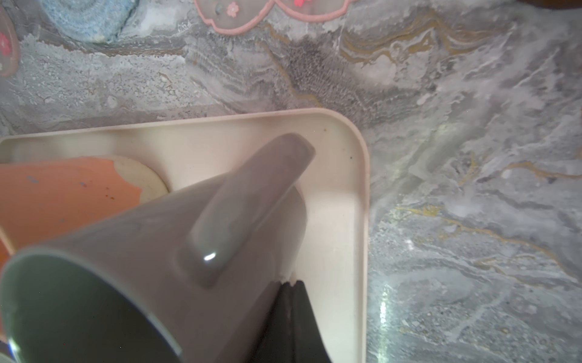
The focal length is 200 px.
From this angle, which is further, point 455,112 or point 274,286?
point 455,112

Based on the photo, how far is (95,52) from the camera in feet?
0.579

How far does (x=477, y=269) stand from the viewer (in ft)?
0.442

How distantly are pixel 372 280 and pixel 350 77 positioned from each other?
0.451 ft

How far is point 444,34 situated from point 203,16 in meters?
0.155

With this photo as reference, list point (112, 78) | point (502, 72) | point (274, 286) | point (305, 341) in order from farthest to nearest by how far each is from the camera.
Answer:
point (112, 78), point (502, 72), point (274, 286), point (305, 341)

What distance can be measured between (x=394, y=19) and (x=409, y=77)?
0.032 m

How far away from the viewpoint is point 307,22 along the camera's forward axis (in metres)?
0.130

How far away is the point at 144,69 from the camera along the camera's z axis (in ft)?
0.550

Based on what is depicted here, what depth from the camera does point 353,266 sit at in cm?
15.3

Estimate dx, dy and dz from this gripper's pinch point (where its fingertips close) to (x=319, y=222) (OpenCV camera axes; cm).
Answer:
(2.1, -1.9, 5.8)

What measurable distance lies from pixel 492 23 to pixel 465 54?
0.017 metres

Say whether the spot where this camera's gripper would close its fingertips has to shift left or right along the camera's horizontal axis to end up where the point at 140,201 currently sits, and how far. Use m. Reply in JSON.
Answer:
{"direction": "left", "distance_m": 0.112}

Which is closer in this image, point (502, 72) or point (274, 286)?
point (274, 286)

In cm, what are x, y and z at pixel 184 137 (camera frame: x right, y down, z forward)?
(-8.7, -3.0, 16.4)

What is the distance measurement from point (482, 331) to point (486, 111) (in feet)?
0.459

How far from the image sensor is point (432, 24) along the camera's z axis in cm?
11.4

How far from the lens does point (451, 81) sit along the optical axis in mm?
118

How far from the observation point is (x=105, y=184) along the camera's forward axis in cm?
13.4

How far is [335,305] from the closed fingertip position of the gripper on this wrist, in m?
0.091

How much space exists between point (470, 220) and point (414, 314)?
0.250ft

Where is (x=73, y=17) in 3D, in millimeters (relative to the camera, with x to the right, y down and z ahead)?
(-179, -122, 167)

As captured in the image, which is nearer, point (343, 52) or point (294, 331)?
point (294, 331)

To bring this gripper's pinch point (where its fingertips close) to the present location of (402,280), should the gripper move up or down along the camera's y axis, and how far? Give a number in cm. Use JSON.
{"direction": "down", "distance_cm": 2.0}

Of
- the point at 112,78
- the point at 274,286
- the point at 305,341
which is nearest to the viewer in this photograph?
the point at 305,341

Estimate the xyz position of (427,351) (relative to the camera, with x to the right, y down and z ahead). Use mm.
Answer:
(103, 125, 156)

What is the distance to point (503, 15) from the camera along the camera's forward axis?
0.348ft
